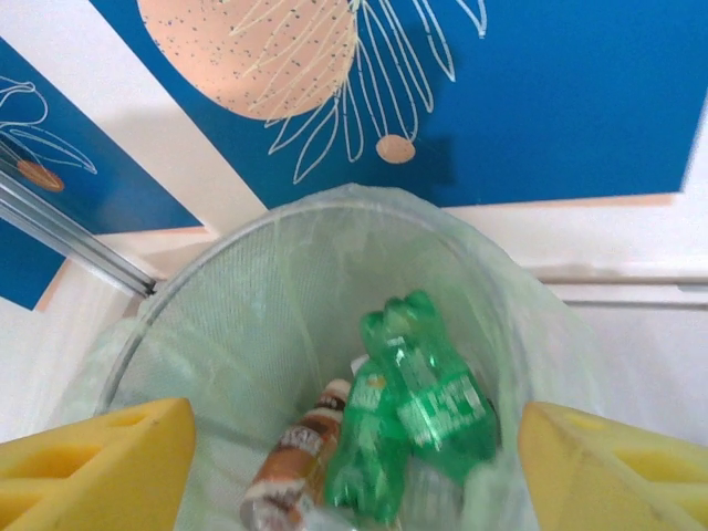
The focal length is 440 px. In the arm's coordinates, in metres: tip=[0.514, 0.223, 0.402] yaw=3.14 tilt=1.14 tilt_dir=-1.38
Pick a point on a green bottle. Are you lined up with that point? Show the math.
Green bottle: at (448, 419)
Where the gripper would land if lowered vertically: (463, 501)
Offset right in the picture: about -0.016 m
Offset up in the picture: about 0.058 m
Picture right, in the arm's axes = (cos(yaw), sin(yaw)) = (cos(3.14), sin(3.14)) = (-1.000, 0.002)
Picture up, in the arm's axes = (-sin(yaw), cos(yaw)) = (-0.002, -1.000)
Move = offset right * picture right + offset up * picture up = -0.016 * (-1.000, 0.002) + 0.058 * (-0.002, -1.000) = (0.016, -0.058) m
New position = tip + move = (0.514, 0.223) + (0.016, -0.058) = (0.530, 0.165) m
Length of the move = sqrt(0.016^2 + (-0.058)^2) = 0.060 m
Lined up (within 0.02 m)? 0.060 >= 0.02, so no
